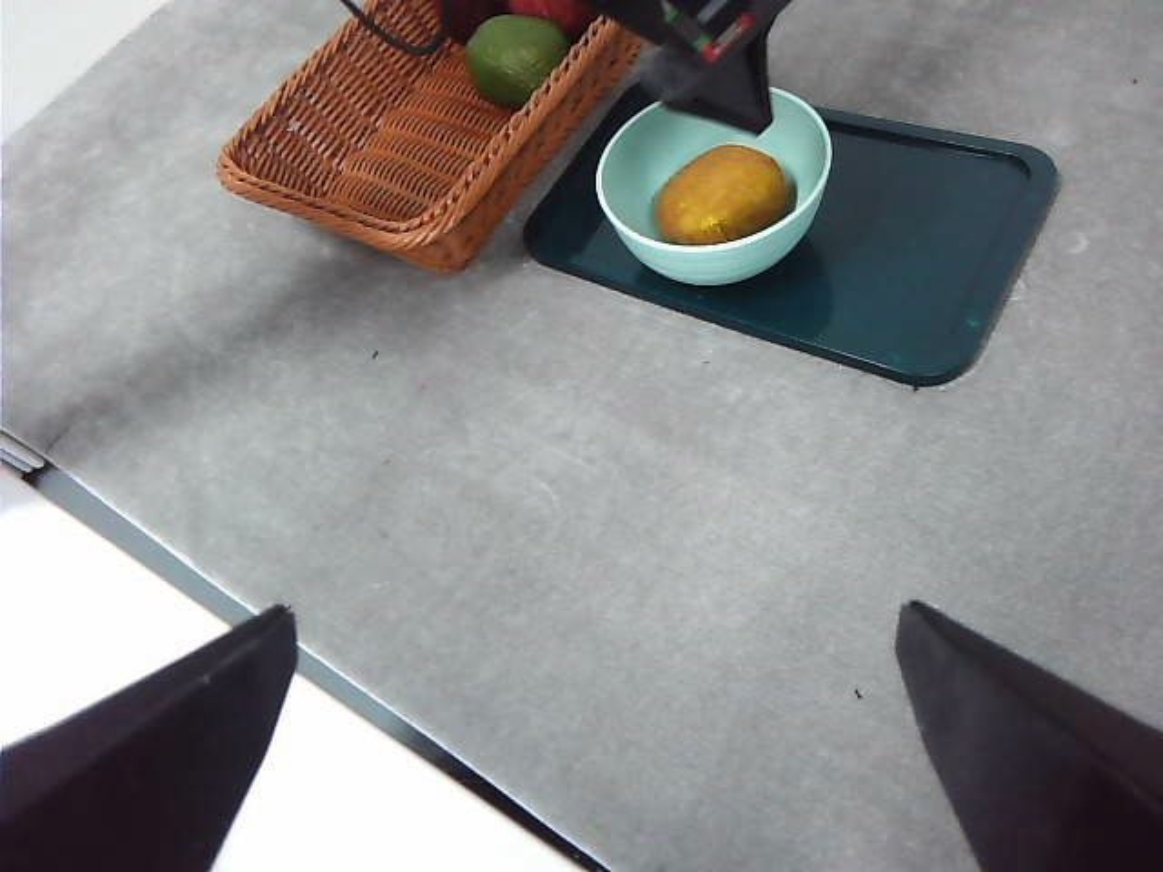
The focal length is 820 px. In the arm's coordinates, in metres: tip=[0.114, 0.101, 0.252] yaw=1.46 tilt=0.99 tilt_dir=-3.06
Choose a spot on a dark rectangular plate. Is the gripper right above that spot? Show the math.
Dark rectangular plate: pixel (894, 286)
Where the gripper would land: (767, 848)
Error right in the image ≈ 0.096 m
Error up in the image ≈ 0.258 m
Image right, in the arm's axes = (cos(yaw), sin(yaw)) = (cos(1.46), sin(1.46)) = (0.111, 0.994)
Image up, in the arm's axes = (-sin(yaw), cos(yaw)) = (-0.994, 0.111)
Move = error right × image right + error up × image up = 0.096 × (0.111, 0.994) + 0.258 × (-0.994, 0.111) = (-0.246, 0.124) m
Goal = tip + move = (0.114, 0.101) + (-0.246, 0.124) = (-0.132, 0.225) m
Distance to move = √((-0.246)² + 0.124²) = 0.275 m
Lined up (within 0.02 m)? 0.275 ≥ 0.02, so no
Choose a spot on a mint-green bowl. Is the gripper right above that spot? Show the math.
Mint-green bowl: pixel (660, 140)
Where the gripper would land: (767, 848)
Error right in the image ≈ -0.012 m
Error up in the image ≈ 0.347 m
Image right, in the arm's axes = (cos(yaw), sin(yaw)) = (cos(1.46), sin(1.46)) = (0.111, 0.994)
Image up, in the arm's axes = (-sin(yaw), cos(yaw)) = (-0.994, 0.111)
Move = error right × image right + error up × image up = -0.012 × (0.111, 0.994) + 0.347 × (-0.994, 0.111) = (-0.346, 0.027) m
Goal = tip + move = (0.114, 0.101) + (-0.346, 0.027) = (-0.232, 0.128) m
Distance to move = √((-0.346)² + 0.027²) = 0.347 m
Lined up (within 0.02 m)? 0.347 ≥ 0.02, so no
